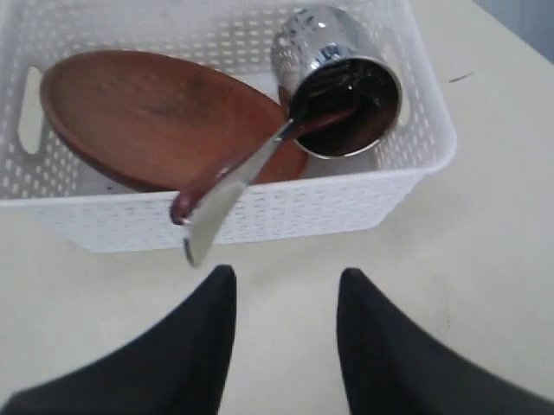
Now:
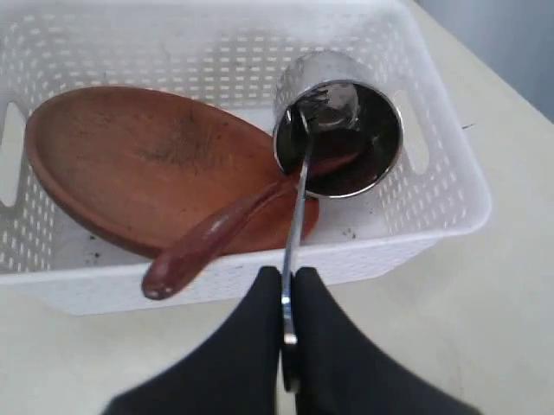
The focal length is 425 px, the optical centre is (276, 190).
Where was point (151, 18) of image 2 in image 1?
out of view
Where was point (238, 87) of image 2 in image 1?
[240, 52]
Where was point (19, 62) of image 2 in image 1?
[38, 32]
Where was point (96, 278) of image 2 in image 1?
[97, 207]
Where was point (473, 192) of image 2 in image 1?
[442, 135]
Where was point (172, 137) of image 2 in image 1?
[177, 98]
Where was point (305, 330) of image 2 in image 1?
on the gripper
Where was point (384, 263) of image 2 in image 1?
[366, 207]
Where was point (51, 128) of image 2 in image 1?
[67, 87]
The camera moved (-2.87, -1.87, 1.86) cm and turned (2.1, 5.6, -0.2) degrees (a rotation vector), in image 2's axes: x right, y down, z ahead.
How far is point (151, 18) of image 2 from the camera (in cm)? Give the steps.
Match in image 1: out of view, so can't triangulate
Estimated depth ≈ 22.6 cm
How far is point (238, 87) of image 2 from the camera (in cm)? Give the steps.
Match in image 1: (240, 52)
Lens distortion: small
Corrected for the turn = (240, 52) rotated by (-2.1, -5.6, 0.2) degrees = (199, 67)
Parallax in x = 199 - 238 = -39 px
Pixels from centre = 199 - 276 = -77 px
Depth = (focal length * move right - pixels from centre * move ahead) / parallax = (425 * (-2.87) - (-77) * 1.86) / (-39) = (-1219.75 - (-143.22)) / (-39) = -1076.53 / (-39) = 27.6 cm
